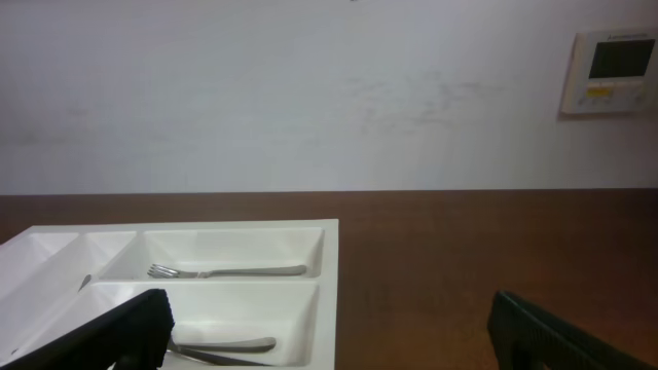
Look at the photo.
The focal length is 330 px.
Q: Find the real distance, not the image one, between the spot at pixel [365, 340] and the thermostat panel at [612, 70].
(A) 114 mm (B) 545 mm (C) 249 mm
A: (B)
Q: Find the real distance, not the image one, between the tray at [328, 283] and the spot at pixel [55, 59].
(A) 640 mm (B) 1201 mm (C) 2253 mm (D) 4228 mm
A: (A)
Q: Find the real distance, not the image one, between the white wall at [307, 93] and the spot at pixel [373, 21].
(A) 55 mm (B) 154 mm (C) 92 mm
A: (B)
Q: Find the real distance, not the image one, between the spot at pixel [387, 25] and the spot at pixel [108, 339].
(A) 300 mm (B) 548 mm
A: (B)
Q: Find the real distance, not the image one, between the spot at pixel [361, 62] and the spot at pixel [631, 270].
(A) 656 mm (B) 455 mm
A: (B)
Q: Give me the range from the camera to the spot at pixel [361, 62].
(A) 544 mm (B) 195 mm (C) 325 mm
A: (A)
